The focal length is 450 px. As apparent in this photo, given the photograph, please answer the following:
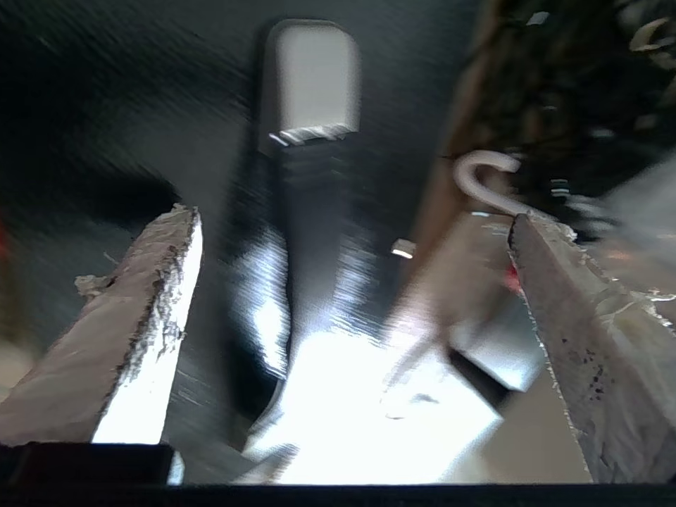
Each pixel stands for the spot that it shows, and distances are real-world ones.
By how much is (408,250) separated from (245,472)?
1.082ft

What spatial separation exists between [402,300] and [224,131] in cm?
34.7

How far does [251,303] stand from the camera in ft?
1.31

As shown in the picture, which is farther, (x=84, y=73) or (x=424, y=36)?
(x=424, y=36)

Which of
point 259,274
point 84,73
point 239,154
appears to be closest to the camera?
point 84,73

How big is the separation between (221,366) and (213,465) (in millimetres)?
152

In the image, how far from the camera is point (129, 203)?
0.28 metres

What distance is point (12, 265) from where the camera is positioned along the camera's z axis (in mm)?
249

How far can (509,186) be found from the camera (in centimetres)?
54.1

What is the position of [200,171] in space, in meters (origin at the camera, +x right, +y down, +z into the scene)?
(-0.092, -0.055, 0.300)

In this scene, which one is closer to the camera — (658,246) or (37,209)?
(37,209)

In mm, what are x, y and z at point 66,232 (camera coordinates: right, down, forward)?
(-162, -12, 262)

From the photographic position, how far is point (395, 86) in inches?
14.82

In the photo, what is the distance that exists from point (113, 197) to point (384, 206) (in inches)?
10.12

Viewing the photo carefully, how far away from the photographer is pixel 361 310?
1.713ft

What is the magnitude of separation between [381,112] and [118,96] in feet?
0.69

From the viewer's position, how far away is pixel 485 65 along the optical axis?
0.43m

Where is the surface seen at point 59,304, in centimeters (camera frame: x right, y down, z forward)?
(-17.9, 3.3, 28.2)

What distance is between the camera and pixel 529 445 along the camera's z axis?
637 millimetres

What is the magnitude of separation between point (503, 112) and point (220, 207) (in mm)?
324

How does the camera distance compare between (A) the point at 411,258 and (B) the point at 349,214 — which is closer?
(B) the point at 349,214

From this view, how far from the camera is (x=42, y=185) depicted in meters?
0.24

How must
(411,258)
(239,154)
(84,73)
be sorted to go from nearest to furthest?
(84,73) → (239,154) → (411,258)
